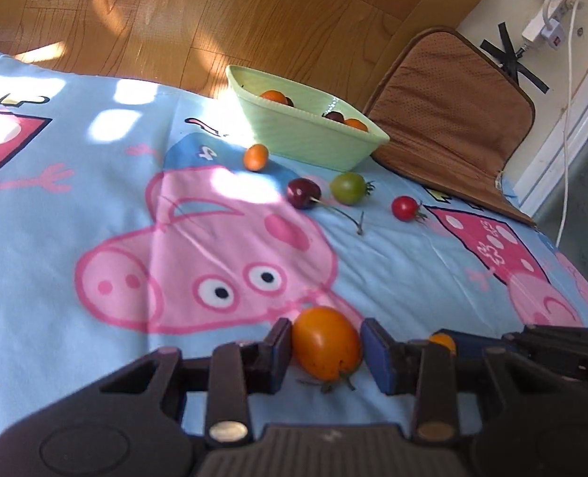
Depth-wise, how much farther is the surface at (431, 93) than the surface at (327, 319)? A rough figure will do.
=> It's 0.36 m farther away.
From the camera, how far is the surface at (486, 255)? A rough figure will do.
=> That's 0.35 m.
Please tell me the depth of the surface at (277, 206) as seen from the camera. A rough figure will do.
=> Maybe 0.26 m.
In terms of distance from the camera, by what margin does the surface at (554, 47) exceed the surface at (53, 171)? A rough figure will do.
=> I'd say 0.24 m.
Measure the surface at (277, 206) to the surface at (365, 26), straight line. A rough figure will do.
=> Around 0.35 m.
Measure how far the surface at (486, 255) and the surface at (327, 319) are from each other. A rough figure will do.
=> Roughly 0.29 m.
